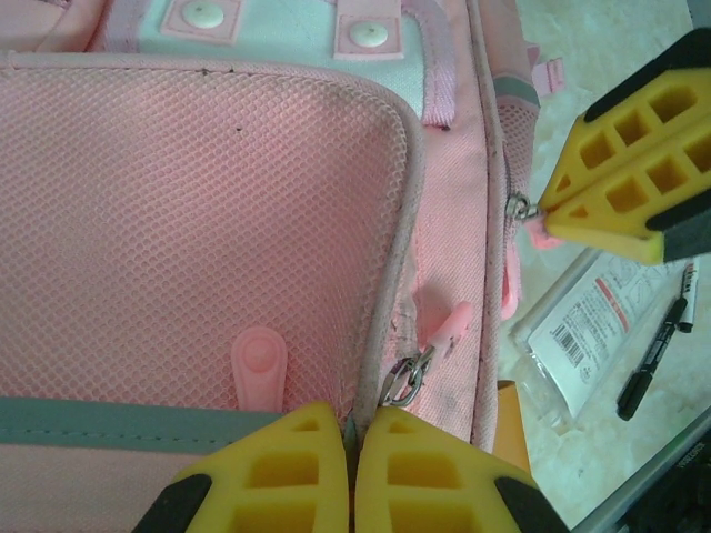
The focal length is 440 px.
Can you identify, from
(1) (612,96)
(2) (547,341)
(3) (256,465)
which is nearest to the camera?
(3) (256,465)

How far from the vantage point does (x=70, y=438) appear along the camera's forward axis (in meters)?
0.12

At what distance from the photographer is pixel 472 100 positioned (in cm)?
14.0

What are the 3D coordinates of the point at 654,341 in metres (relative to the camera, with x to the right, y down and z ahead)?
(0.274, 0.064, 0.386)

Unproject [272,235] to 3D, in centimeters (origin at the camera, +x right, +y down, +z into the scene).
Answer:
(-2.1, -1.0, 12.2)

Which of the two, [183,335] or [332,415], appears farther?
[183,335]

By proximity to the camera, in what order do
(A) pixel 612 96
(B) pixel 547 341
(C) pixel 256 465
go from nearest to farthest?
(C) pixel 256 465, (A) pixel 612 96, (B) pixel 547 341

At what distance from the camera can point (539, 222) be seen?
161mm

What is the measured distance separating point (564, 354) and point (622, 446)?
0.11 meters

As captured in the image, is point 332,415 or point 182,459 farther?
point 182,459

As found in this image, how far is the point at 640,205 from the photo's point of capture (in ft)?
0.44

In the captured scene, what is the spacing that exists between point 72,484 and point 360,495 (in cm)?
9.6

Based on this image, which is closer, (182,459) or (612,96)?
(182,459)

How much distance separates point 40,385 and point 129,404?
27 millimetres

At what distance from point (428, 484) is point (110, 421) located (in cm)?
8.7

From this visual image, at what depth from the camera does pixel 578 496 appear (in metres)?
0.33

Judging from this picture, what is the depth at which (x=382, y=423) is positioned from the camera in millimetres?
82

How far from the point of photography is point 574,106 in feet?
1.23

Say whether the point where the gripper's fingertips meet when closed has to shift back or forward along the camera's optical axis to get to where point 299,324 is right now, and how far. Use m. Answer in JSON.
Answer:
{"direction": "forward", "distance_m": 0.024}

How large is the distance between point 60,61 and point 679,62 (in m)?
0.18

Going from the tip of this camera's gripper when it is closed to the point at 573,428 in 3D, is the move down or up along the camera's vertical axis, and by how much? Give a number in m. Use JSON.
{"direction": "down", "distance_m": 0.086}

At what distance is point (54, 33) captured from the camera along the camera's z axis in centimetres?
13.8

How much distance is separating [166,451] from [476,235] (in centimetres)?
10.7

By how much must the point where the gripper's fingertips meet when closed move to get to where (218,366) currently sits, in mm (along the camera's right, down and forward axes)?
(-36, -8, 24)

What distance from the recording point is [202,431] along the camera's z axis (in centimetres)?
11.3

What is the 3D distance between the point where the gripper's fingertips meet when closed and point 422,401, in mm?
26

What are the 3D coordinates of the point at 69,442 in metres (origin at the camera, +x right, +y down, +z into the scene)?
(-0.074, 0.046, 0.115)
